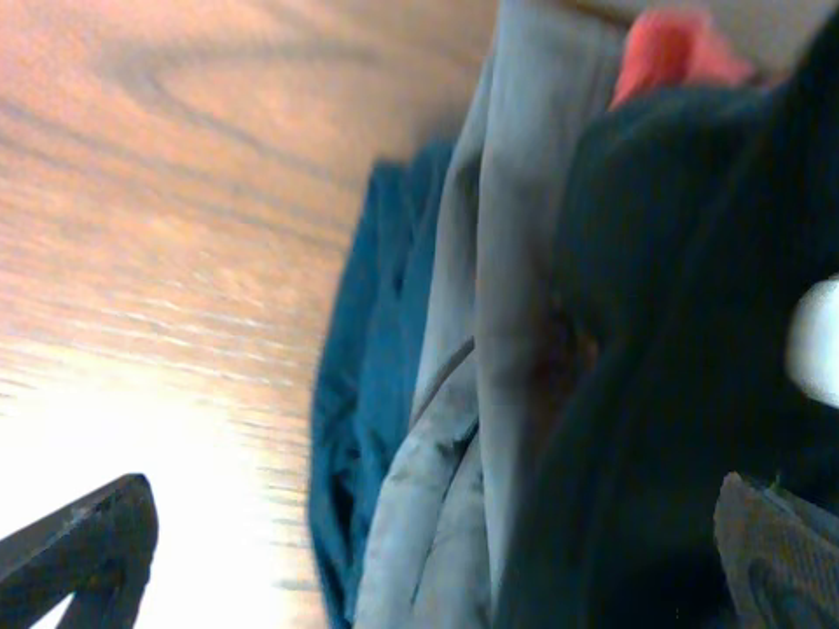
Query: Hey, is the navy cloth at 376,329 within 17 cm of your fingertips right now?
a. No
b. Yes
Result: b
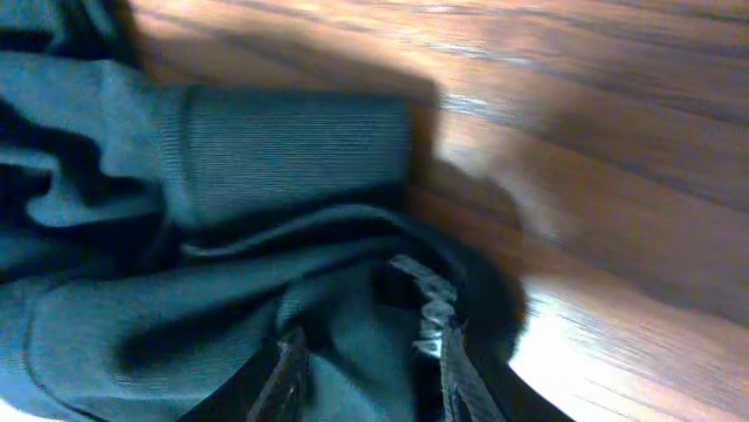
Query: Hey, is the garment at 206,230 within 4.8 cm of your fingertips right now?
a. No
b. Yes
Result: a
